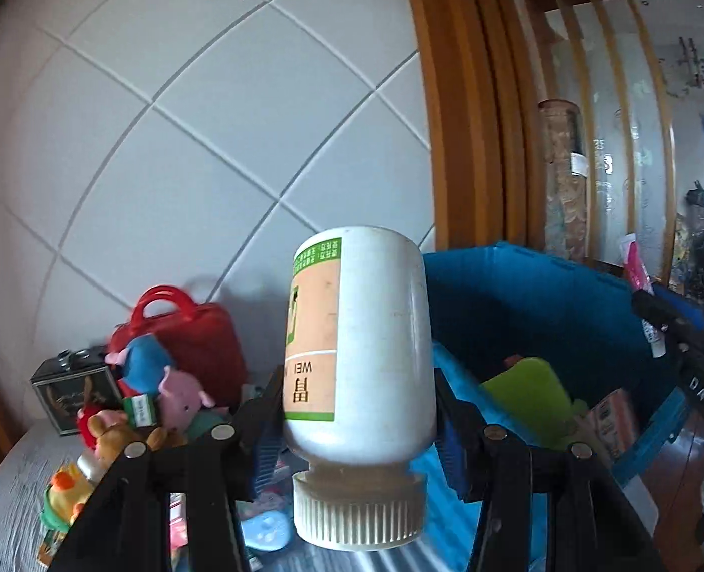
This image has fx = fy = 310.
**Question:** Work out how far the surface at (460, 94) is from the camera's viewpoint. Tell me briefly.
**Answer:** The camera is 722 millimeters from the surface at (460, 94).

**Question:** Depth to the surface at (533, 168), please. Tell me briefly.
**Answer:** About 873 millimeters.

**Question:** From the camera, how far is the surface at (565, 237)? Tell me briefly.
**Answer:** About 1016 millimeters.

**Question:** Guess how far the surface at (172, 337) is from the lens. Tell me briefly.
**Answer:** Roughly 521 millimeters from the viewpoint.

